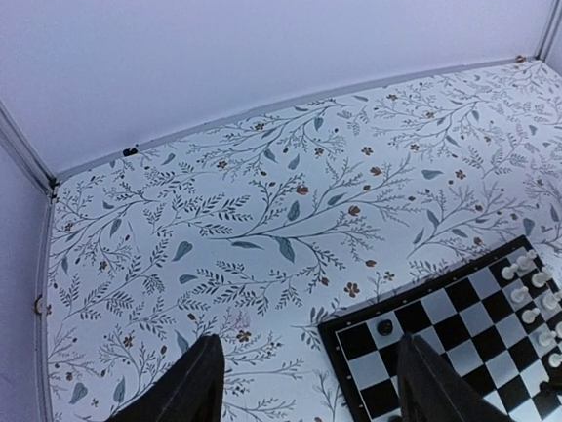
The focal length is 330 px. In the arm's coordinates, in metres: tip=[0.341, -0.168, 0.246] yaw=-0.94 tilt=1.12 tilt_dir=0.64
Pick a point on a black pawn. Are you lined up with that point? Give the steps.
Black pawn: pixel (384, 328)
Spot straight below the gripper: (313, 391)
Offset right in the image ≈ 0.072 m
Offset up in the image ≈ 0.059 m
Image right, in the arm's axes = (cos(yaw), sin(yaw)) = (cos(-0.94), sin(-0.94)) = (0.590, -0.808)
Image up, in the arm's axes = (-sin(yaw), cos(yaw)) = (0.808, 0.590)
Move = offset right * image right + offset up * image up = 0.072 * (0.590, -0.808) + 0.059 * (0.808, 0.590) = (0.090, -0.023) m
New position = tip + move = (0.341, -0.168) + (0.090, -0.023) = (0.431, -0.191) m
Distance to move = sqrt(0.090^2 + (-0.023)^2) = 0.093 m
Lined up (within 0.02 m)? 0.093 >= 0.02, so no
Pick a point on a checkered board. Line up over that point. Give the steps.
Checkered board: pixel (462, 312)
Spot straight below the gripper: (313, 391)
Offset right in the image ≈ 0.160 m
Offset up in the image ≈ 0.069 m
Image right, in the arm's axes = (cos(yaw), sin(yaw)) = (cos(-0.94), sin(-0.94)) = (0.590, -0.808)
Image up, in the arm's axes = (-sin(yaw), cos(yaw)) = (0.808, 0.590)
Move = offset right * image right + offset up * image up = 0.160 * (0.590, -0.808) + 0.069 * (0.808, 0.590) = (0.150, -0.089) m
New position = tip + move = (0.341, -0.168) + (0.150, -0.089) = (0.491, -0.257) m
Distance to move = sqrt(0.150^2 + (-0.089)^2) = 0.174 m
Lined up already (within 0.02 m)? 0.174 >= 0.02, so no
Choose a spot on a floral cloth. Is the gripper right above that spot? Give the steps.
Floral cloth: pixel (248, 231)
Spot straight below the gripper: (313, 391)
Offset right in the image ≈ -0.079 m
Offset up in the image ≈ 0.188 m
Image right, in the arm's axes = (cos(yaw), sin(yaw)) = (cos(-0.94), sin(-0.94)) = (0.590, -0.808)
Image up, in the arm's axes = (-sin(yaw), cos(yaw)) = (0.808, 0.590)
Move = offset right * image right + offset up * image up = -0.079 * (0.590, -0.808) + 0.188 * (0.808, 0.590) = (0.105, 0.175) m
New position = tip + move = (0.341, -0.168) + (0.105, 0.175) = (0.446, 0.007) m
Distance to move = sqrt(0.105^2 + 0.175^2) = 0.204 m
Lined up (within 0.02 m)? 0.204 >= 0.02, so no
